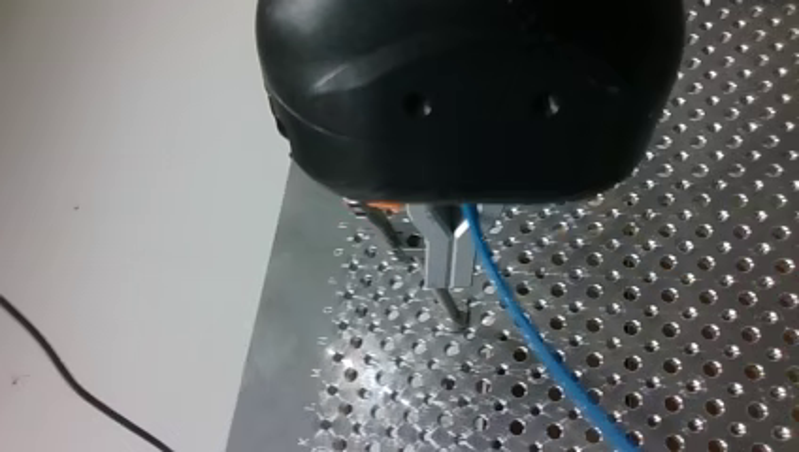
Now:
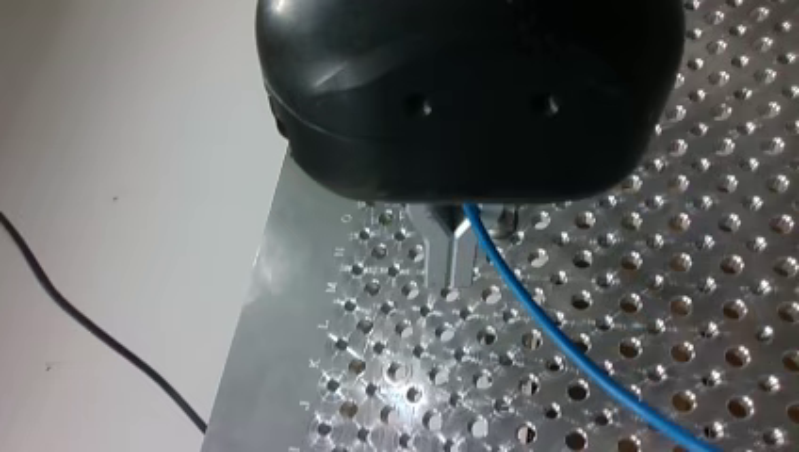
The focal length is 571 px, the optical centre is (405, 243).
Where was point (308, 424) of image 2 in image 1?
out of view
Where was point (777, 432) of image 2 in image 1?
out of view
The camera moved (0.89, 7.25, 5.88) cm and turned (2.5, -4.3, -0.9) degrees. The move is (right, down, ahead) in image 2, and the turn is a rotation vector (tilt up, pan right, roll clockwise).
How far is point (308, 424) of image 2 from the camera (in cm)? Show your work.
Same point in image 1: out of view, so can't triangulate
Estimated depth ≈ 27.0 cm
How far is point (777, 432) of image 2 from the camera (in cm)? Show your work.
Same point in image 1: out of view, so can't triangulate
Estimated depth ≈ 21.8 cm
